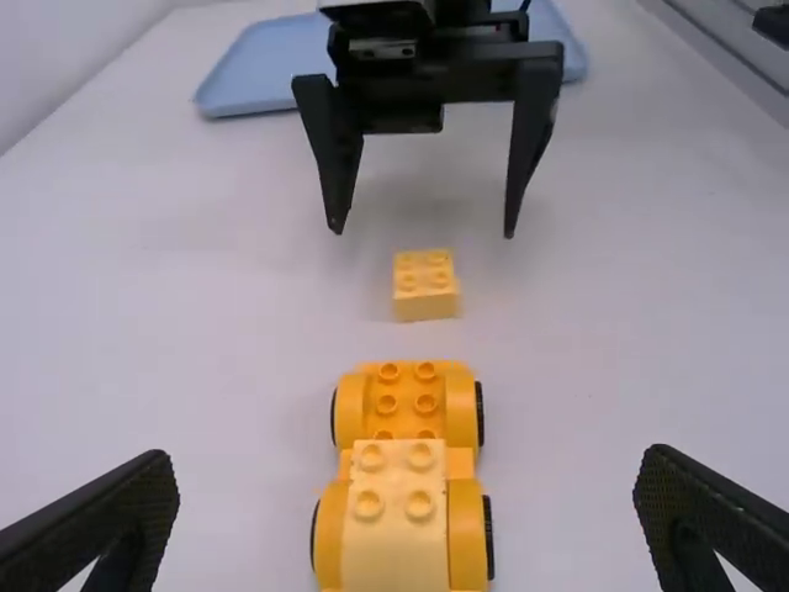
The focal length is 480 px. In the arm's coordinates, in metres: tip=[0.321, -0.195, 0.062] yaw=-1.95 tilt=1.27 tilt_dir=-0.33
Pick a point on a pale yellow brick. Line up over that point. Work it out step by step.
Pale yellow brick: at (395, 518)
Spot straight below the gripper: (445, 578)
Offset right in the picture ≈ -0.014 m
Offset up in the picture ≈ 0.017 m
Picture right, in the arm's axes = (cos(yaw), sin(yaw)) = (cos(-1.95), sin(-1.95)) = (-0.370, -0.929)
Picture up, in the arm's axes = (-sin(yaw), cos(yaw)) = (0.929, -0.370)
Move = offset right × picture right + offset up × picture up = -0.014 × (-0.370, -0.929) + 0.017 × (0.929, -0.370) = (0.021, 0.007) m
Goal = tip + move = (0.321, -0.195) + (0.021, 0.007) = (0.342, -0.188) m
Distance to move = √(0.021² + 0.007²) = 0.022 m
Lined up already (within 0.02 m)? 0.022 ≥ 0.02, so no
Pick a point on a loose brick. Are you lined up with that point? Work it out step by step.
Loose brick: at (424, 286)
Spot straight below the gripper: (445, 578)
Offset right in the picture ≈ -0.003 m
Offset up in the picture ≈ 0.140 m
Picture right, in the arm's axes = (cos(yaw), sin(yaw)) = (cos(-1.95), sin(-1.95)) = (-0.370, -0.929)
Picture up, in the arm's axes = (-sin(yaw), cos(yaw)) = (0.929, -0.370)
Move = offset right × picture right + offset up × picture up = -0.003 × (-0.370, -0.929) + 0.140 × (0.929, -0.370) = (0.131, -0.049) m
Goal = tip + move = (0.321, -0.195) + (0.131, -0.049) = (0.452, -0.244) m
Distance to move = √(0.131² + (-0.049)²) = 0.140 m
Lined up (within 0.02 m)? 0.140 ≥ 0.02, so no
